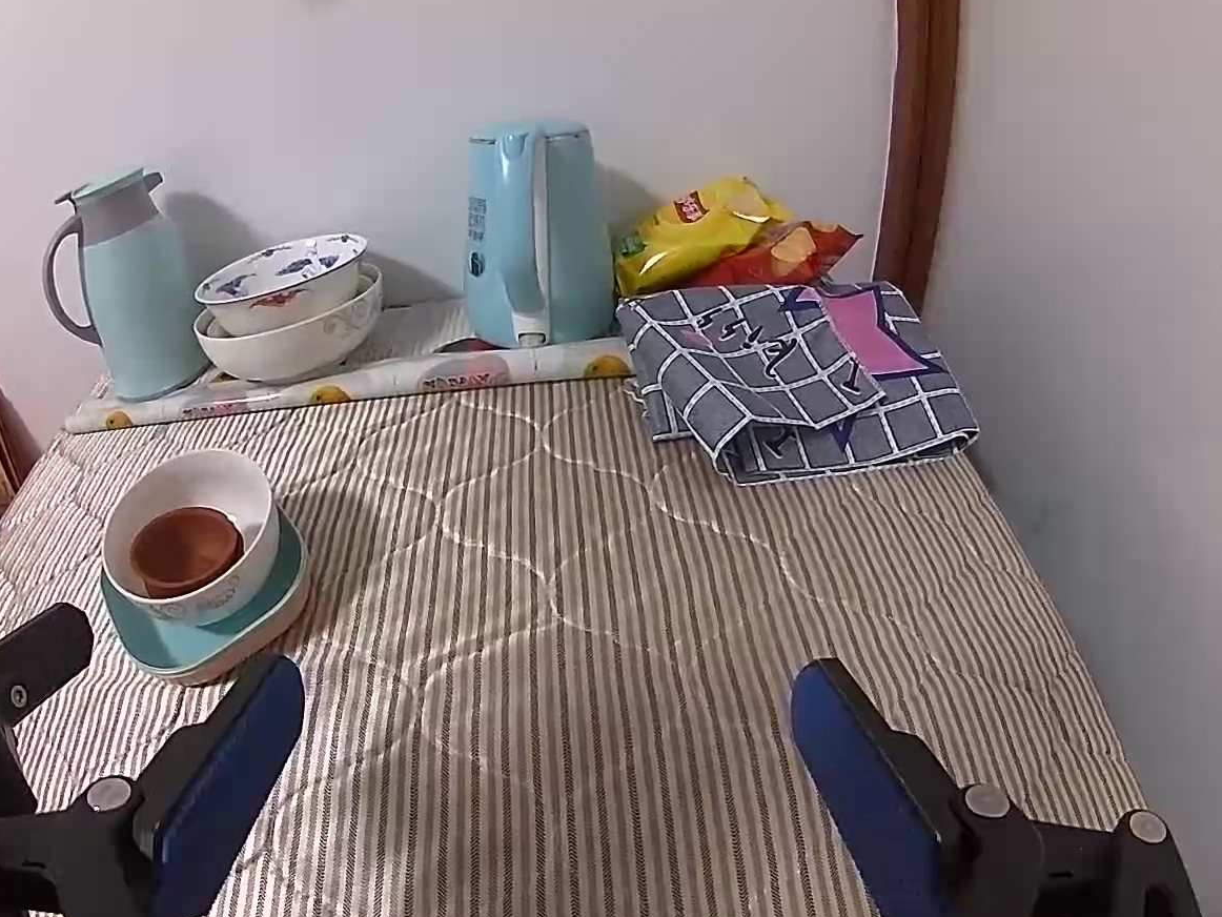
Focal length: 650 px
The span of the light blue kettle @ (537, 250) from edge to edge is 124 millimeters.
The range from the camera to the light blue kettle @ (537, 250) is 518 millimeters.
